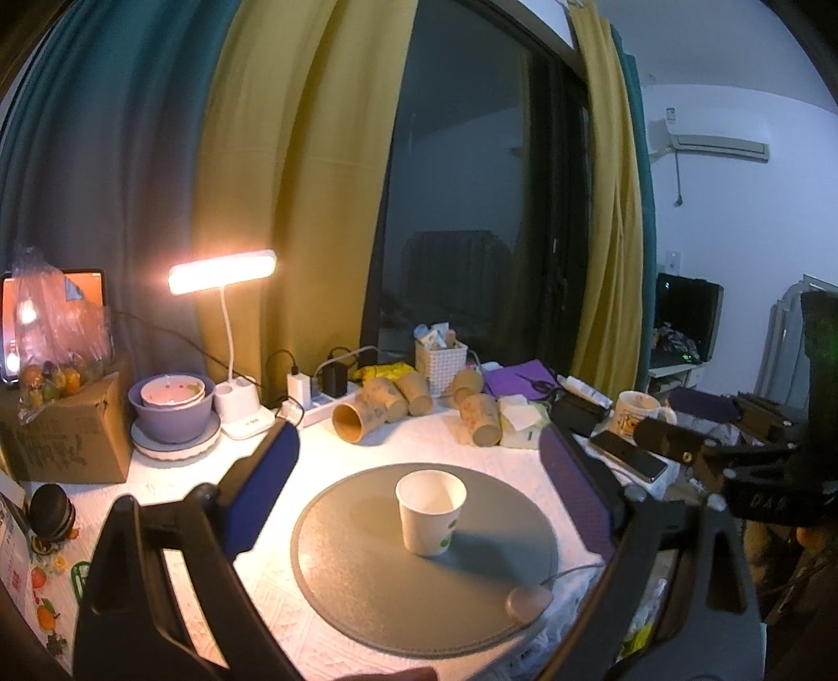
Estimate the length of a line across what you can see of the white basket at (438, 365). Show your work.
Real size ≈ 10.5 cm
Edges: (416, 368), (461, 369)
Size in pixels = √((461 − 416)² + (369 − 368)²) = 45 px
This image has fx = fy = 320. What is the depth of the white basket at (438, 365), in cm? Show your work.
Depth = focal length × real size ÷ size in pixels = 320 × 10.5 ÷ 45 = 74.7 cm
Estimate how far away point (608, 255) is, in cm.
110.9
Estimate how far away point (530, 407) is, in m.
0.555
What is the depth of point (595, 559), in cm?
28.7
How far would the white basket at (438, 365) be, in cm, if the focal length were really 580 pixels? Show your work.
Depth = focal length × real size ÷ size in pixels = 580 × 10.5 ÷ 45 = 135.3 cm
